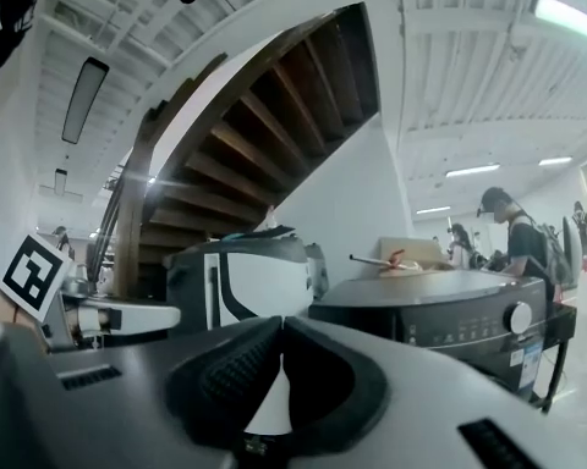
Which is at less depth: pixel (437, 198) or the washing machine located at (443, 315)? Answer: washing machine located at (443, 315)
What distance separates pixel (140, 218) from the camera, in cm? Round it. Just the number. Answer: 116
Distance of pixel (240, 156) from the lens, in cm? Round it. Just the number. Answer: 133
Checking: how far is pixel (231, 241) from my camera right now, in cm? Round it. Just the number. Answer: 76
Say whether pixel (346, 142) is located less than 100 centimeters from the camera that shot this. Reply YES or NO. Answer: NO.
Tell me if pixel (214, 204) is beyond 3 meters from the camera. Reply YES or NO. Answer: NO.
